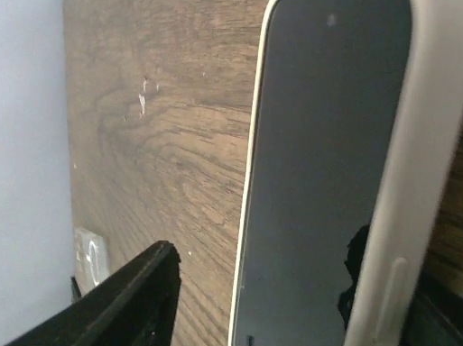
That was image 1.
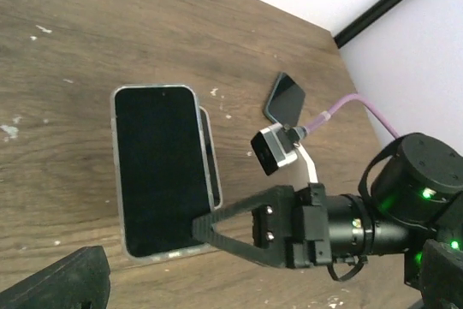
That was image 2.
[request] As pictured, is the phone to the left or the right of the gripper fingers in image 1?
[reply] right
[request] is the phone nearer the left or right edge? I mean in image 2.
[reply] left
